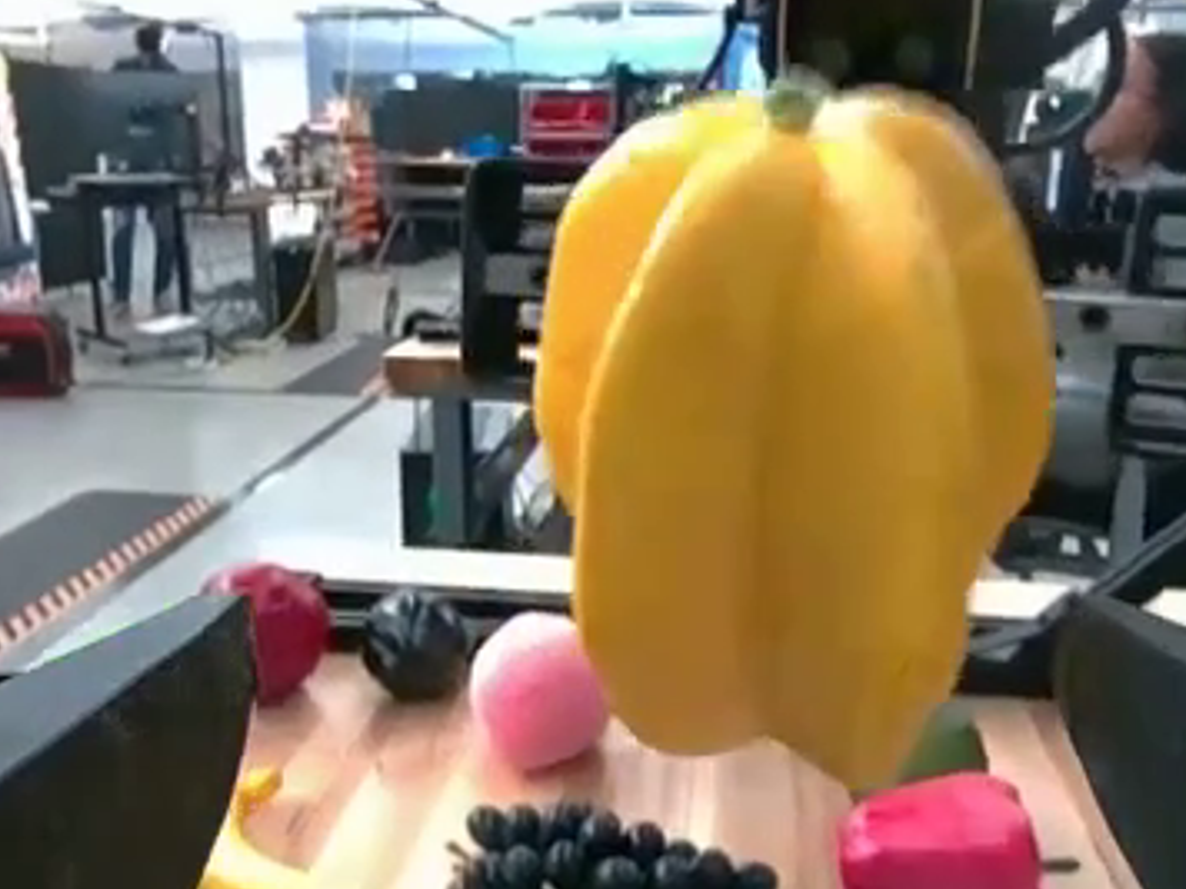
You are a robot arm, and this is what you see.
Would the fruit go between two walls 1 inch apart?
no
